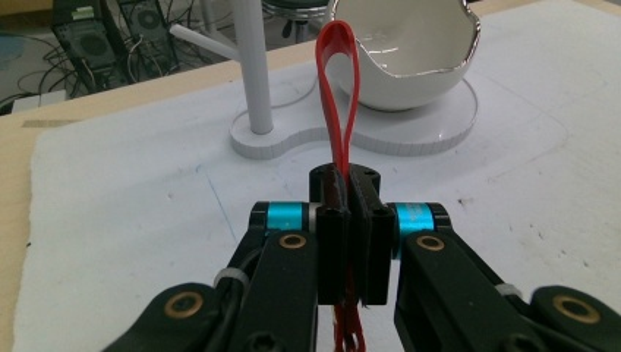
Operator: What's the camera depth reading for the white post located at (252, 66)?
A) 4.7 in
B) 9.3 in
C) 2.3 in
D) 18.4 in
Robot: B
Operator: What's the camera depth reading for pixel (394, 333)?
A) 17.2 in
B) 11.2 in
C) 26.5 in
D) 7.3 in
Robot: D
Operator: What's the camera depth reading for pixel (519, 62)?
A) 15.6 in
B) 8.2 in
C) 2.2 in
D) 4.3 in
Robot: A
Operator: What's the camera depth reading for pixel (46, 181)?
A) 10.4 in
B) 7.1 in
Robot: A
